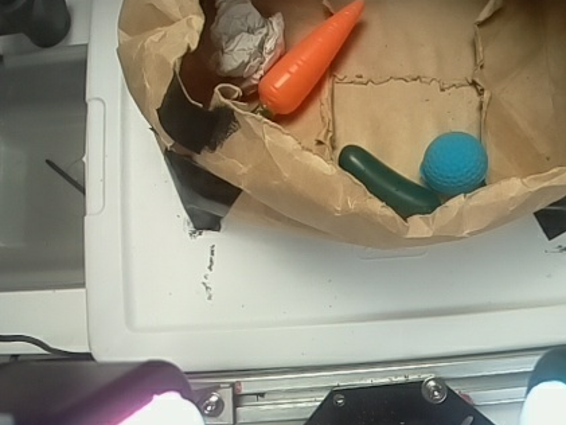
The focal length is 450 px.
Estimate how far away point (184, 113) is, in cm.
17.6
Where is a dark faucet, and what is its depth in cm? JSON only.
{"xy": [18, 4], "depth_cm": 30.2}
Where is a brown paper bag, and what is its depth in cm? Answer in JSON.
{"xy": [543, 69], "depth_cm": 29.2}
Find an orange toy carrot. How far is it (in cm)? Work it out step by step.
Location: (292, 78)
Opposite edges: (265, 106), (362, 9)
Size in the image = √((362 - 265)² + (106 - 9)²) = 137 px
Real size ≈ 9.4 cm
Distance from the camera = focal length · real size / size in the image = 450 · 9.4 / 137 = 30.9 cm
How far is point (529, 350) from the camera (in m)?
0.29
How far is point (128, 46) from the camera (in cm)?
20.7
